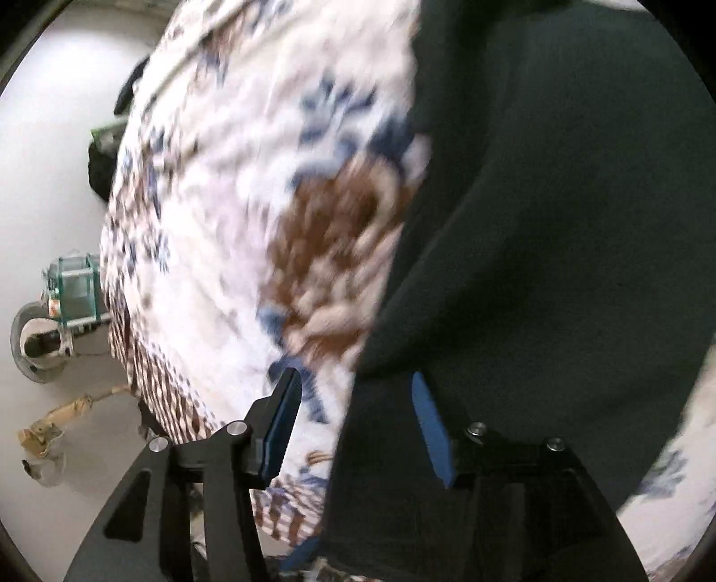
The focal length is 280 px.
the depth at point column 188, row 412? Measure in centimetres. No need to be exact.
That's 35 cm.
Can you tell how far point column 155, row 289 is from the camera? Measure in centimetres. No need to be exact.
Roughly 33 cm from the viewpoint.
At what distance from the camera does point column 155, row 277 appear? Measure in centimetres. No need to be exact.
That's 33 cm.
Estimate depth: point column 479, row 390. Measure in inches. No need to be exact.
Around 6 in.
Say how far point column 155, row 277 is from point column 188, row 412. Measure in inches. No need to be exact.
8 in
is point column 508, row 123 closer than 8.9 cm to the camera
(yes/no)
No
